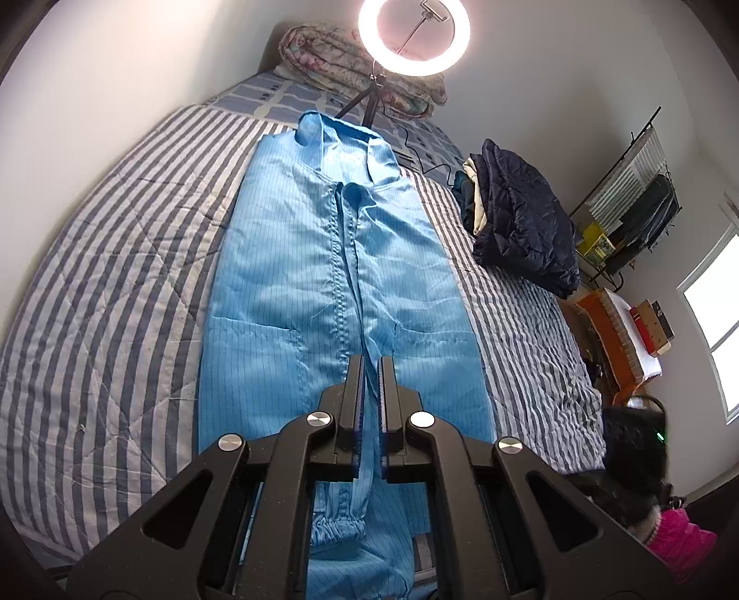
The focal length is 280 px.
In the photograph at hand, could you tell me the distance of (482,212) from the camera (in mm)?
571

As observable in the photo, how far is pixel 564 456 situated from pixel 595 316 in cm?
166.4

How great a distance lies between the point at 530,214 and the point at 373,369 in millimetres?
478

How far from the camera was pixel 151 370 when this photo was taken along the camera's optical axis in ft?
0.571

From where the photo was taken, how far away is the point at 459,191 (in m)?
0.693

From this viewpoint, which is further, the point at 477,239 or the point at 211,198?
the point at 477,239

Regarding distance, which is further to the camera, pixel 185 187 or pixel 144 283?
pixel 185 187

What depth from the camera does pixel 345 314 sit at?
29.0 centimetres

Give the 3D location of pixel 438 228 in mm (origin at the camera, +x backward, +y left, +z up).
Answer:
(-543, -133, 128)

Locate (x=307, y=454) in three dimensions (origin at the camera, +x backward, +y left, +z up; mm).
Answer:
(-66, 17, -44)

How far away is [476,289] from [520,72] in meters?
1.743

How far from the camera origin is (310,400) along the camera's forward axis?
224 millimetres

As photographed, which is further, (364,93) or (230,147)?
(364,93)

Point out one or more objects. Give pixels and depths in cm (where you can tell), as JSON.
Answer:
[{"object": "pink sleeve", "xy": [678, 539]}, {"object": "clothes rack", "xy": [637, 184]}, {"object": "dark blue jacket", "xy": [521, 226], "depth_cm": 48.1}, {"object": "long light-blue coverall", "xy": [332, 286], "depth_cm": 30.7}, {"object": "folded quilt", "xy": [332, 60], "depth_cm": 83.9}, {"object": "striped bed", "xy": [114, 278]}]

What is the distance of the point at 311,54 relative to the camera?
803 mm

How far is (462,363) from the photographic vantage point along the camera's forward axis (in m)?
0.309

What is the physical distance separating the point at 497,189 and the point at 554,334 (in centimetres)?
33.6

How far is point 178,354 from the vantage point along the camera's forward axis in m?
0.195
